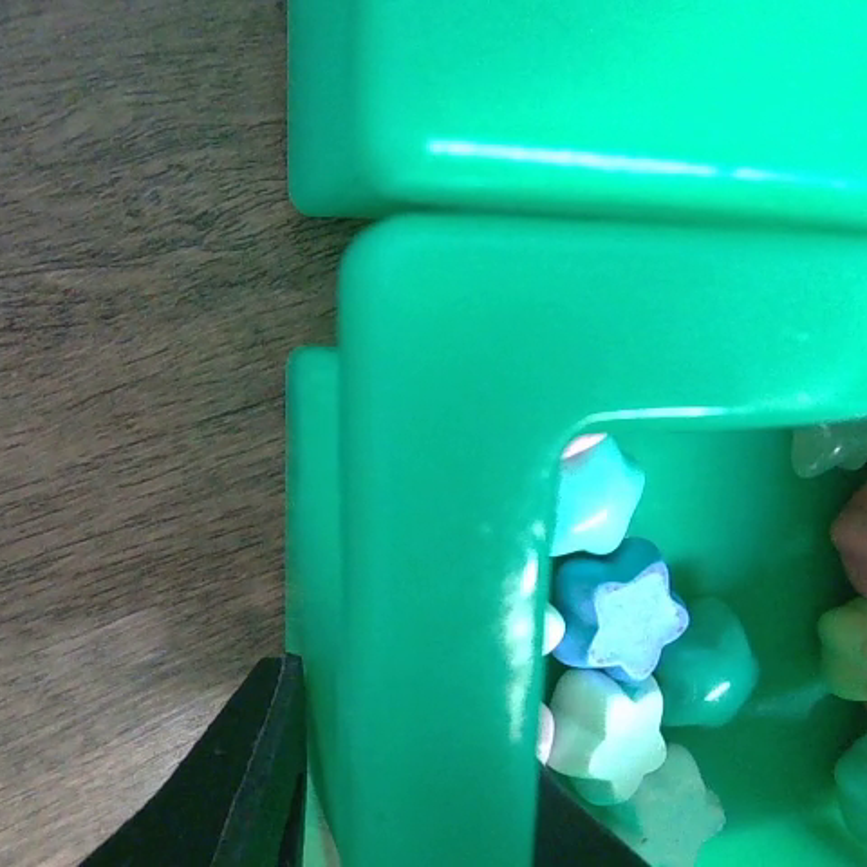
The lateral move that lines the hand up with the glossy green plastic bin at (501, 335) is 1.1 centimetres right.
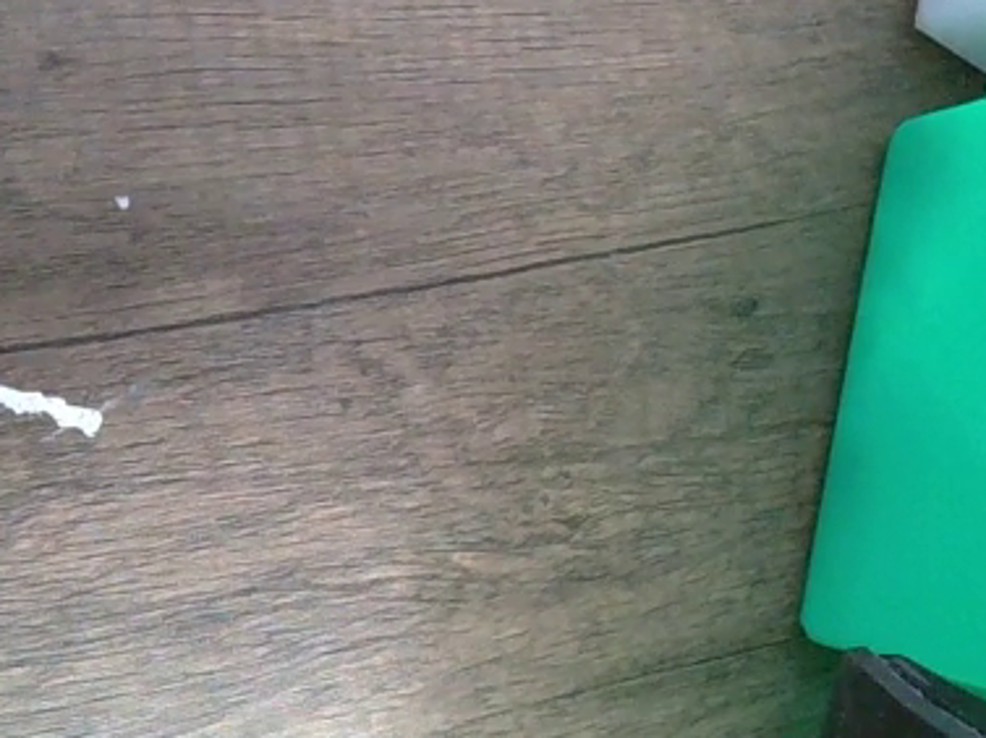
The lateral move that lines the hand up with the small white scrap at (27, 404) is 4.4 centimetres left.
